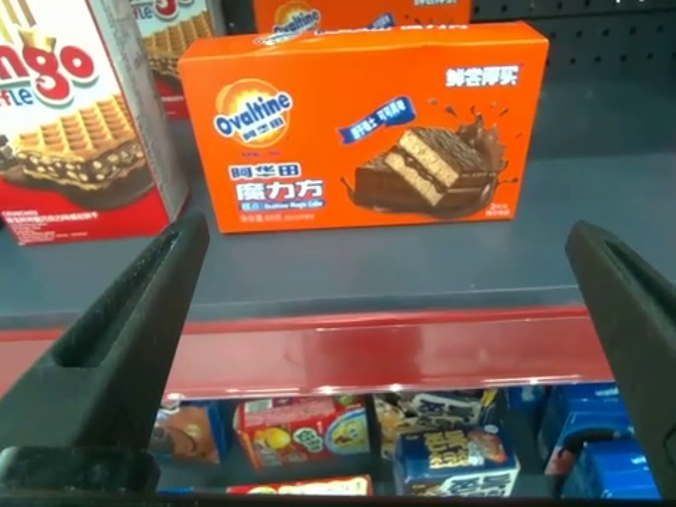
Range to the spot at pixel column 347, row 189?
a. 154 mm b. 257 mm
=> b. 257 mm
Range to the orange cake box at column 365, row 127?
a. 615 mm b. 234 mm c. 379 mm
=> b. 234 mm
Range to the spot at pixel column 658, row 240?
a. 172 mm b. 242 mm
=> b. 242 mm
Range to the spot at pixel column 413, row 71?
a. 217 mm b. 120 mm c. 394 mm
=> a. 217 mm
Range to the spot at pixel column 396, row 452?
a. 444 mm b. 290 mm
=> a. 444 mm
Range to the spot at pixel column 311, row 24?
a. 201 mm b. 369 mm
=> b. 369 mm
